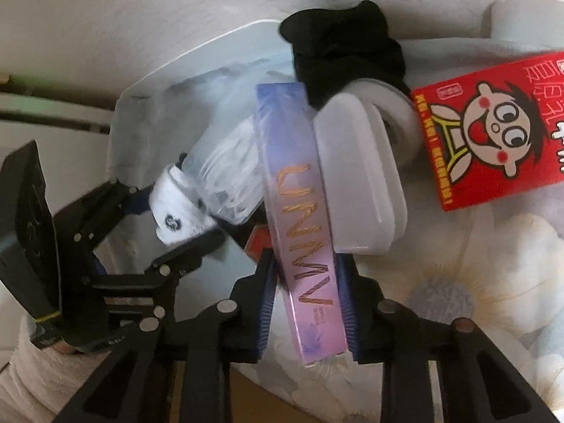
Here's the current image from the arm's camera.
Question: How wide is the long pink-purple box where the fingers would close on it?
Answer: roughly 1.0 inches

